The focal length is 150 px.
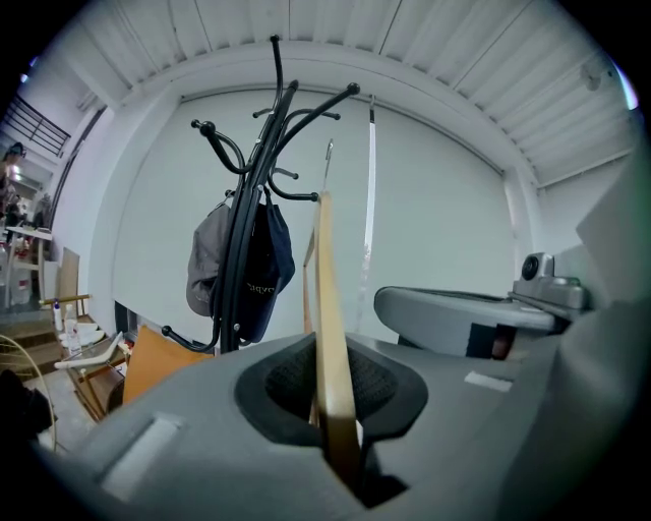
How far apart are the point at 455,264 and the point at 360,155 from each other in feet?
3.056

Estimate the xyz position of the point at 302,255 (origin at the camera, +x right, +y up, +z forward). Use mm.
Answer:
(-110, 15, 718)

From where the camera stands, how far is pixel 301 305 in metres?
0.695

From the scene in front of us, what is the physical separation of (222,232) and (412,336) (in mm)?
333

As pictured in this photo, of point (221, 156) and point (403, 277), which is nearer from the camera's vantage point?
point (221, 156)

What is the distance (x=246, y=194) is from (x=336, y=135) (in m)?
0.897

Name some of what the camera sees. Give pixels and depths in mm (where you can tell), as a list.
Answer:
- grey cap (211, 270): 260 mm
- dark blue cap (267, 266): 281 mm
- wooden clothes hanger (329, 305)

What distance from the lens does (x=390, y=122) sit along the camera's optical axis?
2.924ft

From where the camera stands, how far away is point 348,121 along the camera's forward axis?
2.762 feet

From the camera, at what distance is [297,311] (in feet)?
2.264

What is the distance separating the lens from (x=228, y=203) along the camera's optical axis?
296mm

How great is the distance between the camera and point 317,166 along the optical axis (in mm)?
778

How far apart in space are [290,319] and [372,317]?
409mm

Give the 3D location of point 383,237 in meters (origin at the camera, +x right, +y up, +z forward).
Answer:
(0.308, 0.114, 0.782)

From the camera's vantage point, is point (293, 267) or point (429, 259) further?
point (429, 259)

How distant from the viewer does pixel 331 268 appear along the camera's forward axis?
0.391 feet

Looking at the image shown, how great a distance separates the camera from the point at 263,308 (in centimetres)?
26.8
